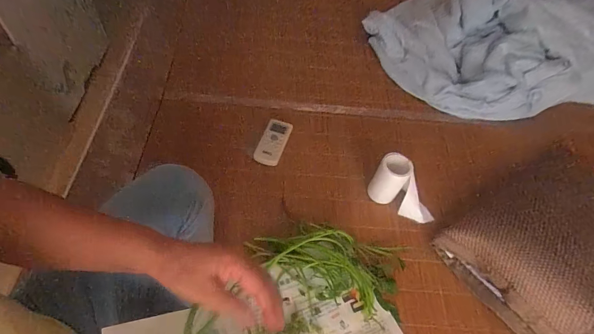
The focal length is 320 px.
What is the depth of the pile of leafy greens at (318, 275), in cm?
57.8
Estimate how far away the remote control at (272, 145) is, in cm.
74.6
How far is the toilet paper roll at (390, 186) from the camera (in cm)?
64.2
